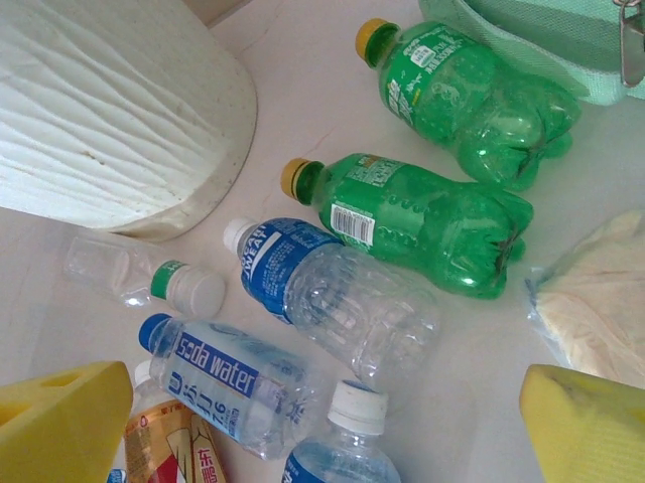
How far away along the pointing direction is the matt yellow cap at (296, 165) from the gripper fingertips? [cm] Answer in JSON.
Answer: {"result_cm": 20.3}
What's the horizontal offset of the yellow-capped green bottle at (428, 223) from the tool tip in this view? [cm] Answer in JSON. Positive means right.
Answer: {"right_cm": 5.3}
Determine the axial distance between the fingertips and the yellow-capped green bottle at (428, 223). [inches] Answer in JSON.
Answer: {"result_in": 4.6}
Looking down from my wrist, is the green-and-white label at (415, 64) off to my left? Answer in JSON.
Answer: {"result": false}
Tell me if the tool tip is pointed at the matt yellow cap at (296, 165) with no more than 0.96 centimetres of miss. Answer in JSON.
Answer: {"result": false}
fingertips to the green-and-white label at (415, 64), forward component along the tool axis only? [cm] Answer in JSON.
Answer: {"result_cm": 18.2}
